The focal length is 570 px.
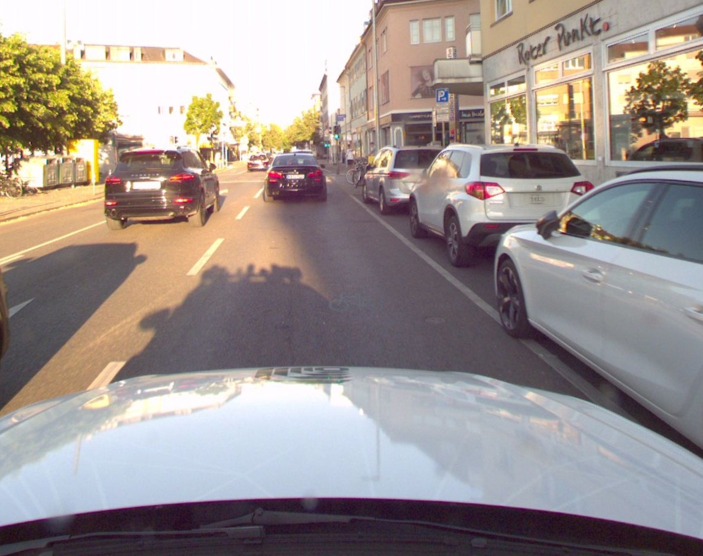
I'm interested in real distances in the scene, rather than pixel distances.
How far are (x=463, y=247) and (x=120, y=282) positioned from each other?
4.25 meters

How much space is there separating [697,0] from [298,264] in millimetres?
7558

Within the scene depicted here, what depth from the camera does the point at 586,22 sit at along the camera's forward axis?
12258mm

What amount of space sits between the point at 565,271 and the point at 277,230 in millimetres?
7777

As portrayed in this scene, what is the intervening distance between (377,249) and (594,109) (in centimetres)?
670

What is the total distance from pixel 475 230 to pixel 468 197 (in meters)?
0.40

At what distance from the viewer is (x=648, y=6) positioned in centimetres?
1020

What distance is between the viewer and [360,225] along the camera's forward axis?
38.4 feet

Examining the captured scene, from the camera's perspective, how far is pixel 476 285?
22.3ft

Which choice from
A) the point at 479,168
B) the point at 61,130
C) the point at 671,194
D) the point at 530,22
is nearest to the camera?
the point at 671,194

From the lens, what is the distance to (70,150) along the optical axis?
28467 millimetres

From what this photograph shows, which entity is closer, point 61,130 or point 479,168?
point 479,168

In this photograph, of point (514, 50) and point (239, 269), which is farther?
point (514, 50)

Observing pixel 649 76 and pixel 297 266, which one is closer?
pixel 297 266

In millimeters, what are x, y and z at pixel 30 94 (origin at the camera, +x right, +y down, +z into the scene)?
(-14145, -7691, 22872)

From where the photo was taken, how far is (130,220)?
10.9 meters

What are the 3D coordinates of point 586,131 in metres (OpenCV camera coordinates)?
(5.38, -3.36, 13.46)

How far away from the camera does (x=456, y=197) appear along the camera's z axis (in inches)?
296

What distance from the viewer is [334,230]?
438 inches

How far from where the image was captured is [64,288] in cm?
644

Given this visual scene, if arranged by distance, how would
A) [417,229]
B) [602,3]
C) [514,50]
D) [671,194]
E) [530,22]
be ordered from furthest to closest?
[514,50], [530,22], [602,3], [417,229], [671,194]

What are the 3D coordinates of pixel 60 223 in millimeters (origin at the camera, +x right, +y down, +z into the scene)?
(-7108, -1245, 13346)

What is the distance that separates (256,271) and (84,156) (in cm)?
2574
